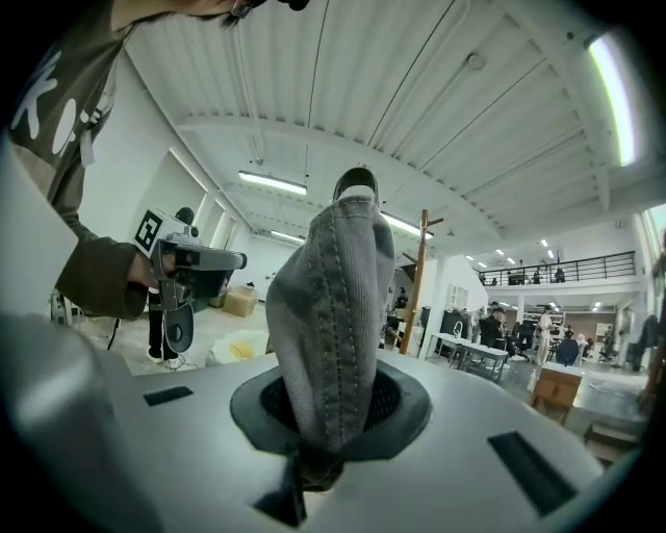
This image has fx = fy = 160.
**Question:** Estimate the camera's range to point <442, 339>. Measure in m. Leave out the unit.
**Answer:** 2.81

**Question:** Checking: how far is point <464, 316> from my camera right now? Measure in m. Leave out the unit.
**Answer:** 2.78

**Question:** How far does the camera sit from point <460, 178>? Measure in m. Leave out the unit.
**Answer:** 1.56

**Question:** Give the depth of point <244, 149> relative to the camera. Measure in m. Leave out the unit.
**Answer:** 1.98

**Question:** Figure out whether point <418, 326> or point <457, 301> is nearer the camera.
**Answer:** point <418, 326>

